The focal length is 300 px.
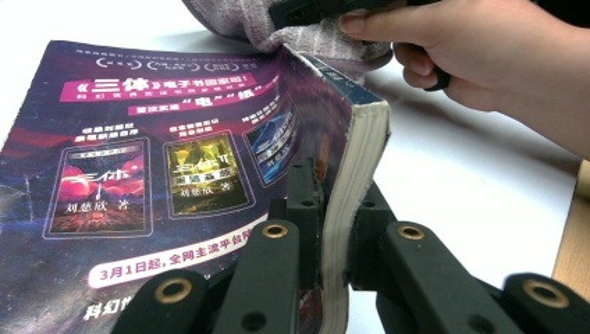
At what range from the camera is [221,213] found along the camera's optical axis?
14.4cm

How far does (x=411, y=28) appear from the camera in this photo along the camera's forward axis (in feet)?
0.629

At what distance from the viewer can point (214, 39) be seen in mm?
302

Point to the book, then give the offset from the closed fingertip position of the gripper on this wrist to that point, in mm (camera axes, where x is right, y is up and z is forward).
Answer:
(173, 167), offset (-75, 6, 48)

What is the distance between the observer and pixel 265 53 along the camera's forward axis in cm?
27.5

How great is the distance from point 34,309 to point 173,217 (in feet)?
0.181

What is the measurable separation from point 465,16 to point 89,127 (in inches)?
9.08

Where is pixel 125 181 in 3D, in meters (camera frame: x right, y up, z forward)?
(-0.083, -0.007, 0.148)

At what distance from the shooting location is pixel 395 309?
0.224ft

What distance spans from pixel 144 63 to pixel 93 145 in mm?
99

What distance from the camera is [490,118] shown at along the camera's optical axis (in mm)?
273

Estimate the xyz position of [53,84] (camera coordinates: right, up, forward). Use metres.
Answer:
(-0.153, 0.052, 0.190)

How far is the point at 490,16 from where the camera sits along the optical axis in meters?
0.177

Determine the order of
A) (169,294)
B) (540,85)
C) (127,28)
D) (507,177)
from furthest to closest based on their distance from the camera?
(127,28) > (507,177) > (540,85) > (169,294)

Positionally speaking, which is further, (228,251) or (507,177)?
(507,177)

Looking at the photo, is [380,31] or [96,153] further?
[380,31]

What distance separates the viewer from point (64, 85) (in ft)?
0.627

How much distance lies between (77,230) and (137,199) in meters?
0.026
